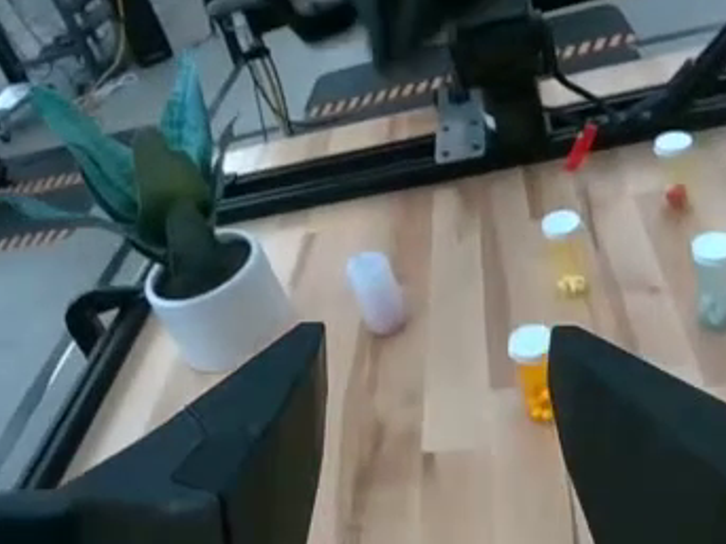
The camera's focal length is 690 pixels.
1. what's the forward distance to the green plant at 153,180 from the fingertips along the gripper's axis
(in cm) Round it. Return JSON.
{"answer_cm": 34}
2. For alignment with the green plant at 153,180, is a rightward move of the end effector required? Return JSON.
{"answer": false}
